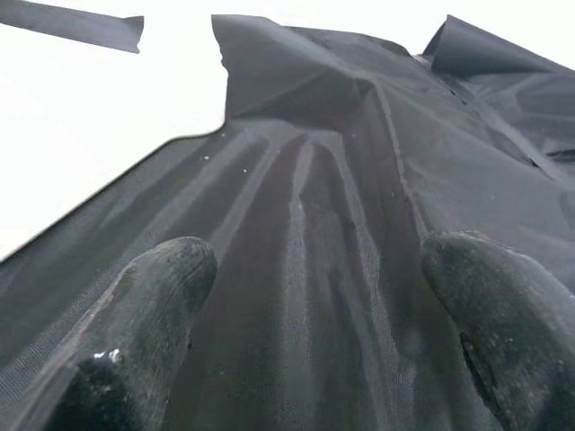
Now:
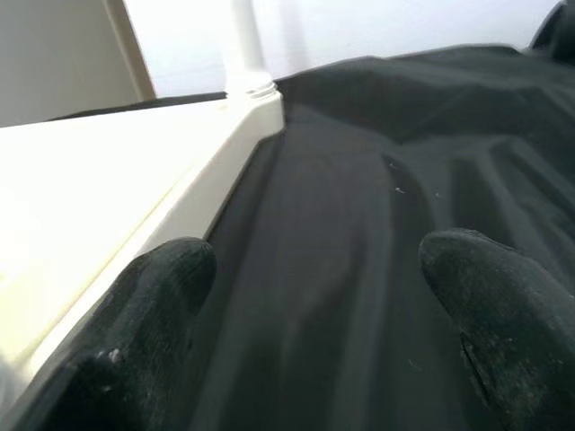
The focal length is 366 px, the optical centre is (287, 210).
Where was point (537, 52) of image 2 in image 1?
[424, 61]
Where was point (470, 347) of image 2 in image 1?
on the gripper
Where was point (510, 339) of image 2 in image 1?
on the gripper
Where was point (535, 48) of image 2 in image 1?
[423, 56]
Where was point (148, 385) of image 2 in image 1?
on the gripper
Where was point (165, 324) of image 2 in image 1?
on the gripper
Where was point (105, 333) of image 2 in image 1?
on the gripper
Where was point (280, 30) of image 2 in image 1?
out of view
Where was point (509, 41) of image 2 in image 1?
[403, 40]
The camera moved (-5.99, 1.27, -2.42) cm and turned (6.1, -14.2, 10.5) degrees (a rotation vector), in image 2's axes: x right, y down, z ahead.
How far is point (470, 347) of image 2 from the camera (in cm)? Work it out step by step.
In image 1: it moves with the camera, so can't triangulate
Depth by eye ≈ 7.8 cm
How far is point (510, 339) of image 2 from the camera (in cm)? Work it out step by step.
In image 1: it moves with the camera, so can't triangulate
Depth by eye ≈ 6.4 cm
